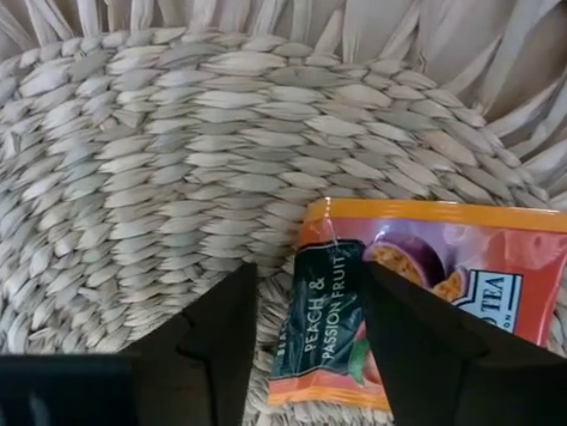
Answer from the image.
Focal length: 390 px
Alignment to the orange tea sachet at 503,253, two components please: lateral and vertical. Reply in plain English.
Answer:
4.8 cm right and 1.2 cm up in the gripper's own frame.
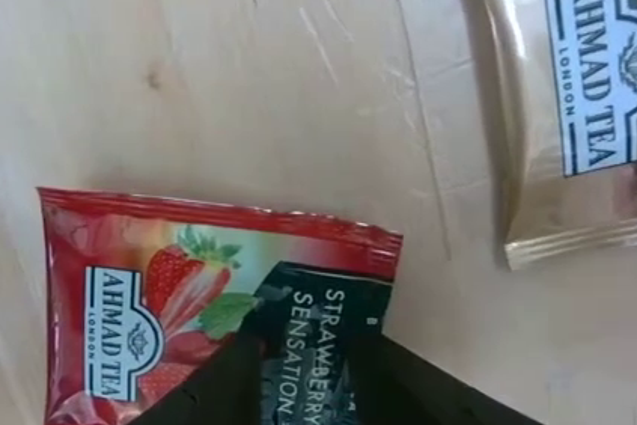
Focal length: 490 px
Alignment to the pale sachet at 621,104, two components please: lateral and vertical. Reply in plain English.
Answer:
4.7 cm right and 5.2 cm up in the gripper's own frame.
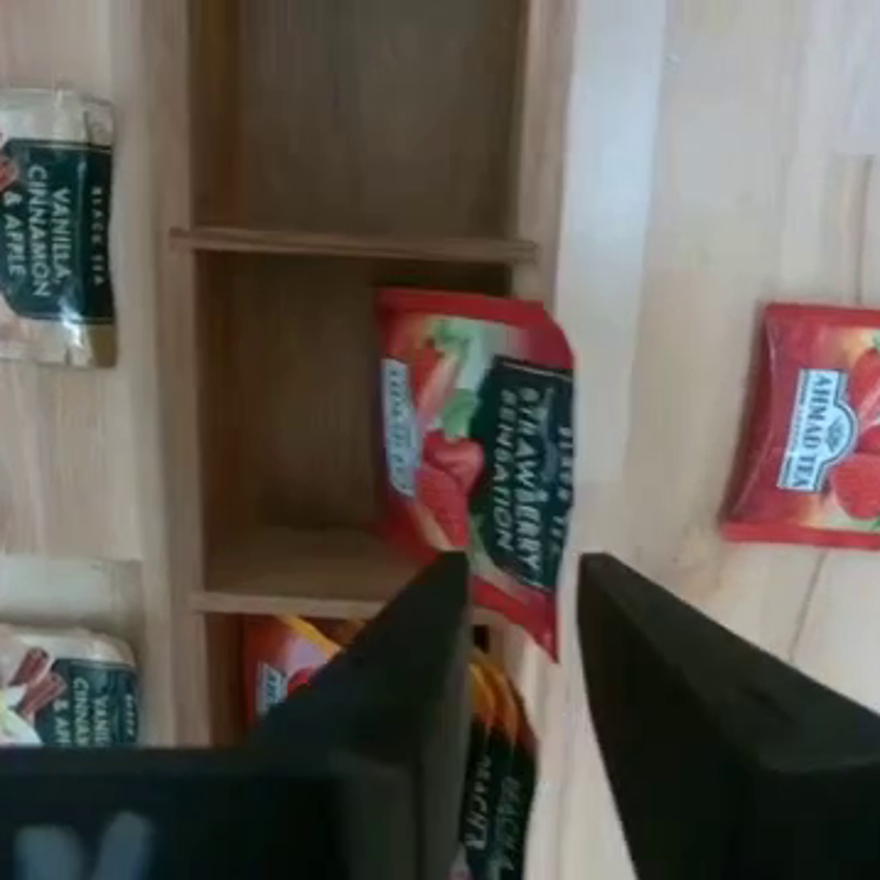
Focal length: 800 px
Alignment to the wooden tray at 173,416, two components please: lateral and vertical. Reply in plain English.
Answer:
6.7 cm left and 0.4 cm up in the gripper's own frame.
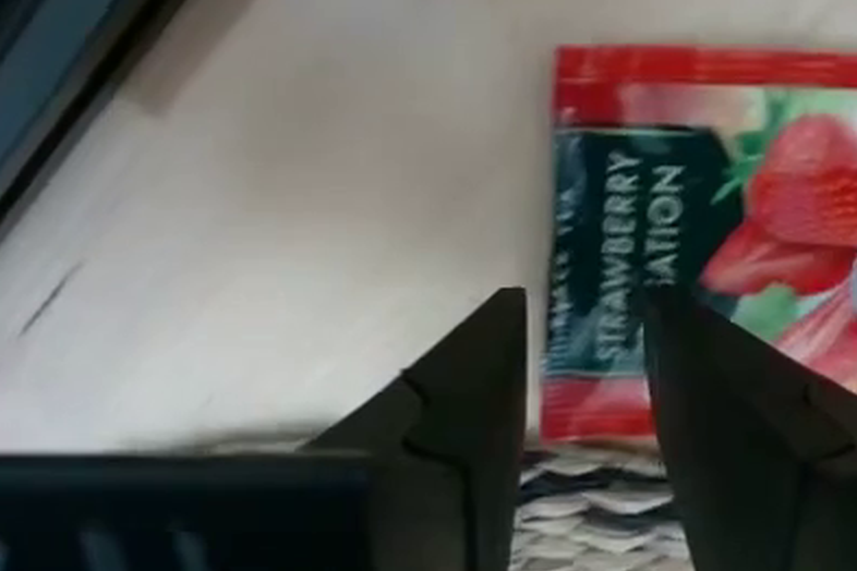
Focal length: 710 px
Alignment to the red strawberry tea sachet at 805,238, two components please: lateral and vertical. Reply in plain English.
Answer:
3.3 cm right and 1.3 cm up in the gripper's own frame.
